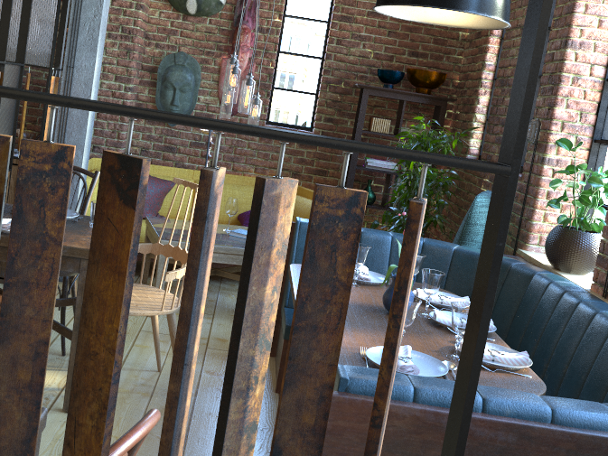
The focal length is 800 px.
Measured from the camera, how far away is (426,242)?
438cm

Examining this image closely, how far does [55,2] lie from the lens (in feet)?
15.8

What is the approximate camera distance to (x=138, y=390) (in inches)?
148

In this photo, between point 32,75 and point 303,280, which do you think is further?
point 32,75

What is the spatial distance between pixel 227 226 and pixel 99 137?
150 centimetres

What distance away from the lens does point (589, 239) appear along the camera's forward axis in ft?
13.2

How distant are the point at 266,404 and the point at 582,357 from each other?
1.46 m

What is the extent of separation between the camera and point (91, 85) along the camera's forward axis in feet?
16.9

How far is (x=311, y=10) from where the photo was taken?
22.1ft

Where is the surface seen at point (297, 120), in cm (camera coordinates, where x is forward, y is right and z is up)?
(689, -6, 94)

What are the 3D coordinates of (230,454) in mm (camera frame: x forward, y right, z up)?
(929, -84, -261)

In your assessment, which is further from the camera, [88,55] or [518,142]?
[88,55]

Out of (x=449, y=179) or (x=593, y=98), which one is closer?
(x=593, y=98)

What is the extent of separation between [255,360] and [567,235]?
11.2 feet

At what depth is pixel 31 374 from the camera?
912 millimetres

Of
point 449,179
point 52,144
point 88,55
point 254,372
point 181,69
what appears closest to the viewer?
point 52,144

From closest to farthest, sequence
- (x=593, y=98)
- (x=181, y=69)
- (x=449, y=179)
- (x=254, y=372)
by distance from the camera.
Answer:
(x=254, y=372), (x=593, y=98), (x=449, y=179), (x=181, y=69)

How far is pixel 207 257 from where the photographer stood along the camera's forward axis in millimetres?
906

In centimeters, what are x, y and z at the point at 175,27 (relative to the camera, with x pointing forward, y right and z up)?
(659, -109, 169)

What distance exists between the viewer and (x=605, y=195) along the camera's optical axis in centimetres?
413

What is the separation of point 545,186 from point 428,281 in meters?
1.60

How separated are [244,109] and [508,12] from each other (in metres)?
2.42

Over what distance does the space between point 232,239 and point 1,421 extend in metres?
4.26
